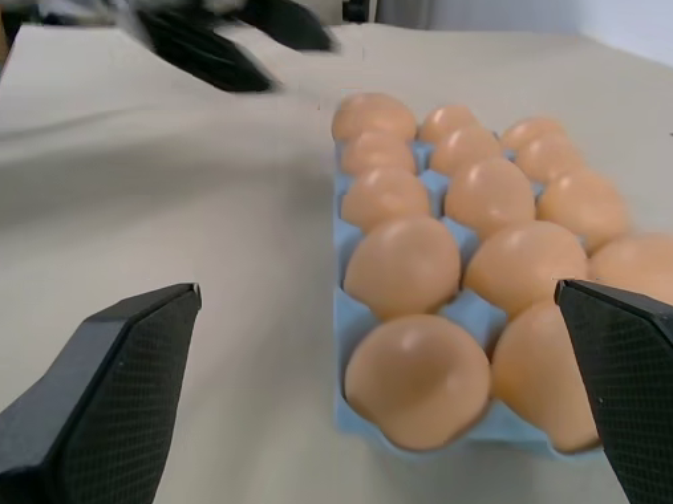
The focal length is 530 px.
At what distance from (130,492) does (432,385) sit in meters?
0.09

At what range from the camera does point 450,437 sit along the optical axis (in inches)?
5.78

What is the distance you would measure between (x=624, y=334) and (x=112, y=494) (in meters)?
0.07

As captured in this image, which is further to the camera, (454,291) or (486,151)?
(486,151)

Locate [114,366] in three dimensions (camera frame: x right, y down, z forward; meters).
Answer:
(-0.028, 0.015, 0.068)

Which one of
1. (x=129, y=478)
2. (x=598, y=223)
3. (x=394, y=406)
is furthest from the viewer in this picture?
(x=598, y=223)

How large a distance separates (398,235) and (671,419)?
0.413 feet

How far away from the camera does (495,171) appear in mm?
226

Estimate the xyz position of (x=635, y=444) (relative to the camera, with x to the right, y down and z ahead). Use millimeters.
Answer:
(44, 28, 74)

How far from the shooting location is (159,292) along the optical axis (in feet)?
0.32

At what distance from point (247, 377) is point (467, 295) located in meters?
0.09

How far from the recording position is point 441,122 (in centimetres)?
29.9

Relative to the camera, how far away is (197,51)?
0.889ft

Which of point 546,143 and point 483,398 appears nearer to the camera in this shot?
point 483,398

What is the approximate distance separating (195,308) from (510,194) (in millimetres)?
158

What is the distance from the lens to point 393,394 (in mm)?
147

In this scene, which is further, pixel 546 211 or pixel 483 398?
pixel 546 211

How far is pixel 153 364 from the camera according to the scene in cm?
8.0

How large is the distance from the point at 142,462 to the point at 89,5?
290 millimetres

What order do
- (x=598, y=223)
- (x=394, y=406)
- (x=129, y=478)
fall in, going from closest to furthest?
(x=129, y=478), (x=394, y=406), (x=598, y=223)

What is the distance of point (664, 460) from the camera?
0.07 m

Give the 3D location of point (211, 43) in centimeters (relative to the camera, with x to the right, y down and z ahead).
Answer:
(-6.4, -10.7, 27.0)

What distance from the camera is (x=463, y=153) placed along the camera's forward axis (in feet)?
0.86
